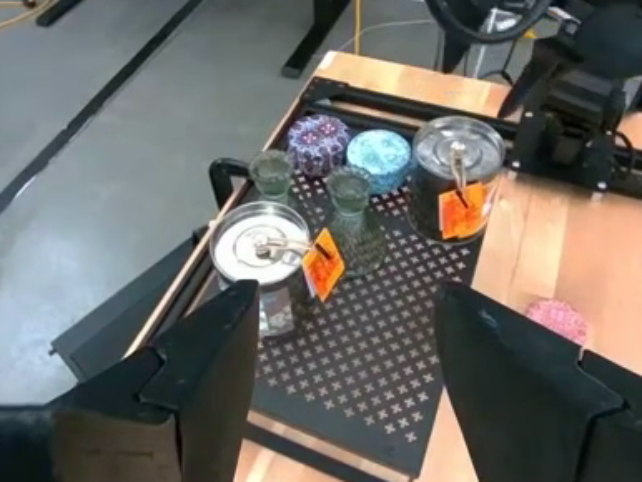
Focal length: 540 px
Prompt: How big is the gap between the gripper tips and the purple-speckled holder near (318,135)?
A. 44.7 centimeters B. 20.4 centimeters
Response: A. 44.7 centimeters

